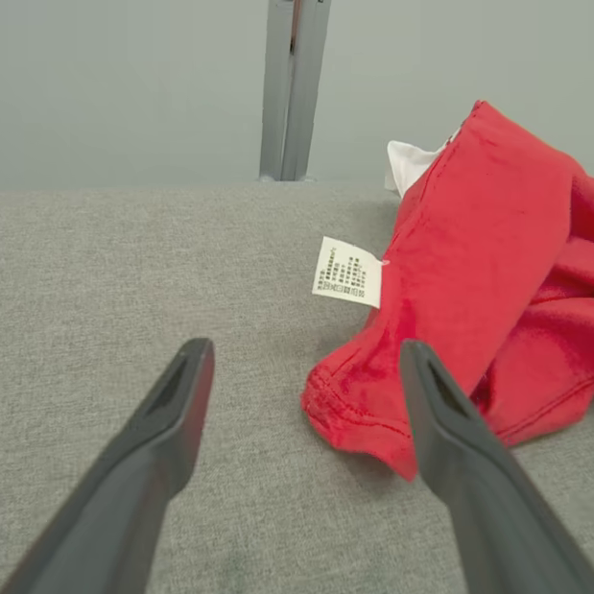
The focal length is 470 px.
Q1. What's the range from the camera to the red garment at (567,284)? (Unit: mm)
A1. The z-distance from the camera to the red garment at (567,284) is 234 mm.

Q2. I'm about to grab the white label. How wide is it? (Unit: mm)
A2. The width across the white label works out to 29 mm.

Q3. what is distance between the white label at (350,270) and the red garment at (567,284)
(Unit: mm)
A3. The direct distance between the white label at (350,270) and the red garment at (567,284) works out to 119 mm.

